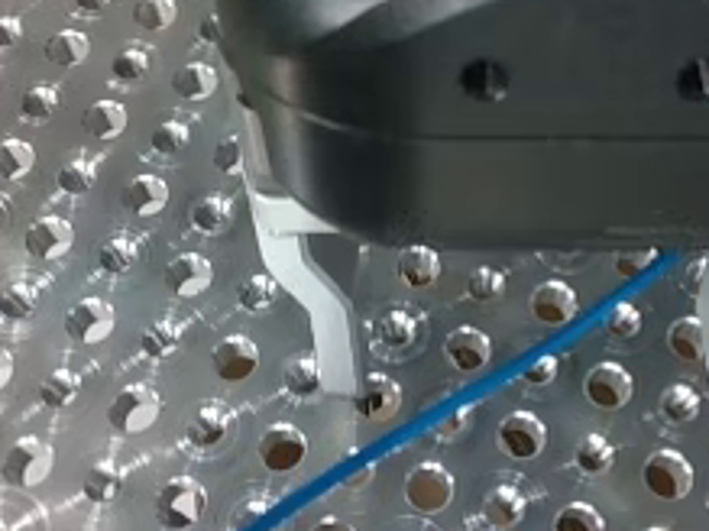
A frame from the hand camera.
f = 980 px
- camera-to-spot at column 8, row 490 distance: 0.183 meters.
- the spot at column 69, row 354 depth estimate: 0.193 meters.
- the spot at column 529, row 335 camera range: 0.190 meters.
- the spot at column 225, row 354 z-depth: 0.193 meters.
- the spot at column 69, row 354–the spot at column 529, row 335 distance: 0.088 meters.
- the spot at column 302, row 464 camera range: 0.182 meters.
- the spot at column 458, row 526 camera depth: 0.176 meters.
